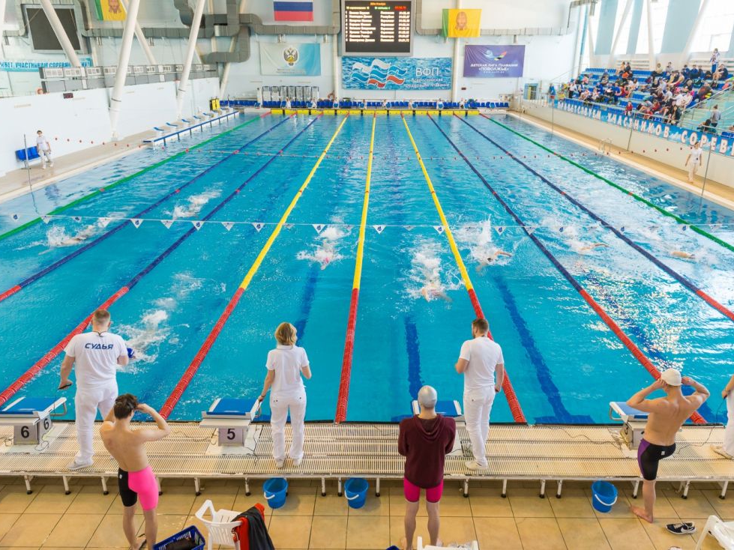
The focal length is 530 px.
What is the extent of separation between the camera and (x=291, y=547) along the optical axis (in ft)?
10.7

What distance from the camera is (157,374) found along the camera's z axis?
18.0ft

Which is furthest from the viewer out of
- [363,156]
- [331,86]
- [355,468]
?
[331,86]

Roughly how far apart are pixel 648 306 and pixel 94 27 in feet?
106

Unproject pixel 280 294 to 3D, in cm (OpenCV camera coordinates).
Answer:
(-117, 26, 724)

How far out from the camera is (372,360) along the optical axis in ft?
18.9

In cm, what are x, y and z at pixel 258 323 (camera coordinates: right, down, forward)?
(-131, 58, 648)

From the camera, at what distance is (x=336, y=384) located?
5336mm

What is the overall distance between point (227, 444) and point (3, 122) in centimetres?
1335

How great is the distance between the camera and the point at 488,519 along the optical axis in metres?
3.47

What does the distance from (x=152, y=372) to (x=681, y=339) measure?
585 centimetres

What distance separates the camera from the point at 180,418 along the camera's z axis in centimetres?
479

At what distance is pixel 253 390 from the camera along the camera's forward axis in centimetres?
521

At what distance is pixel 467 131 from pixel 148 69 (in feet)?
43.7

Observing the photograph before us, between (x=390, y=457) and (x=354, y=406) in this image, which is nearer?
(x=390, y=457)

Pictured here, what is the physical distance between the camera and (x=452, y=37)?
28547mm

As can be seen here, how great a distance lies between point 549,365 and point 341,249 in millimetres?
4201

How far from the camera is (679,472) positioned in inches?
144

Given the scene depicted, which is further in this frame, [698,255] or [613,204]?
[613,204]

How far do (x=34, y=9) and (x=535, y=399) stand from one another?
1257 inches

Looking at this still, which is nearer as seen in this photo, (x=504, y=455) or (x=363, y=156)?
(x=504, y=455)

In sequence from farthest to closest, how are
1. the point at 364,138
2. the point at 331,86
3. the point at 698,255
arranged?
the point at 331,86 > the point at 364,138 > the point at 698,255

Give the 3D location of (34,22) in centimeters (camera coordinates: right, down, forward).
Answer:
(-1668, -1272, 2723)
